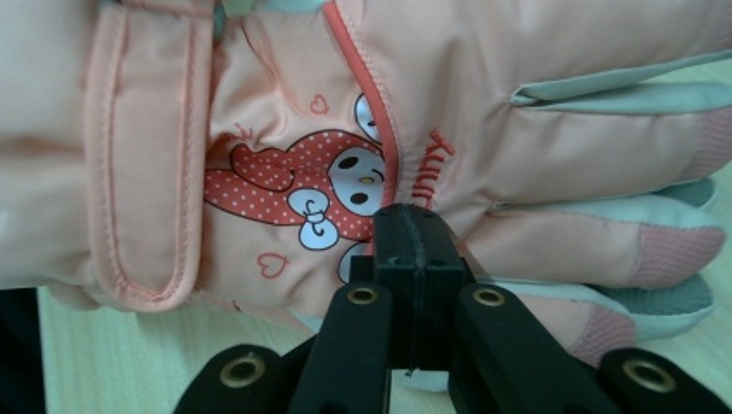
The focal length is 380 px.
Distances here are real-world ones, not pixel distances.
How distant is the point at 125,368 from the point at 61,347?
33 mm

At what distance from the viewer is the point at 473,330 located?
0.189 feet

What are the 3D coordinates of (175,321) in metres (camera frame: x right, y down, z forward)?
(-0.076, 0.046, 0.149)

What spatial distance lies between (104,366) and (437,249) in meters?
0.144

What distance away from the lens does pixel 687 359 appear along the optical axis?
0.113 m

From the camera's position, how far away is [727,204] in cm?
13.8

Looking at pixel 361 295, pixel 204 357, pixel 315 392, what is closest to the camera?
pixel 315 392

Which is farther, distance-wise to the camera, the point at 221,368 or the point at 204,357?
the point at 204,357

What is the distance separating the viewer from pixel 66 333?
154 millimetres

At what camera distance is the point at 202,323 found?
0.482 feet

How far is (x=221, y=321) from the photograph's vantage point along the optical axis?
0.146 metres

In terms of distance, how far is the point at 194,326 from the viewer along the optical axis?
0.481 ft

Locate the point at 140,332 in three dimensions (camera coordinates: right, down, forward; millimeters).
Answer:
(-90, 50, 149)

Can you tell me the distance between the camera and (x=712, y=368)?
0.378 feet

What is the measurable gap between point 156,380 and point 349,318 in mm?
118

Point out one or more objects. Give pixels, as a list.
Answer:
- smooth shell [555, 145]
- stitched cuff band [147, 173]

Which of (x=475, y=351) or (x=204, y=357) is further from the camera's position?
(x=204, y=357)

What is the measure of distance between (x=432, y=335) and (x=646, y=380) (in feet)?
0.114
